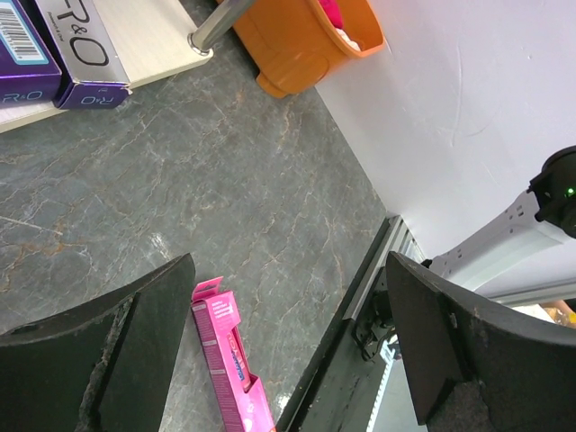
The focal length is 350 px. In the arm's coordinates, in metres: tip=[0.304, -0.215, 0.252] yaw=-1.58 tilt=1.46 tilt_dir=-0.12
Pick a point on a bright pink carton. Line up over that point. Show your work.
Bright pink carton: pixel (240, 395)
Where the gripper would land: (92, 343)
Offset right in the image ≈ 0.141 m
Offset up in the image ≈ -0.034 m
Image right, in the arm's axes = (cos(yaw), sin(yaw)) = (cos(-1.58), sin(-1.58)) = (-0.009, -1.000)
Image up, in the arm's axes = (-sin(yaw), cos(yaw)) = (1.000, -0.009)
Move = offset right × image right + offset up × image up = 0.141 × (-0.009, -1.000) + (-0.034) × (1.000, -0.009) = (-0.035, -0.141) m
Target = tip + move = (0.304, -0.215) + (-0.035, -0.141) = (0.269, -0.356) m
Distance to move = √((-0.035)² + (-0.141)²) = 0.145 m
Lined up before moving (within 0.02 m)? 0.145 ≥ 0.02, so no
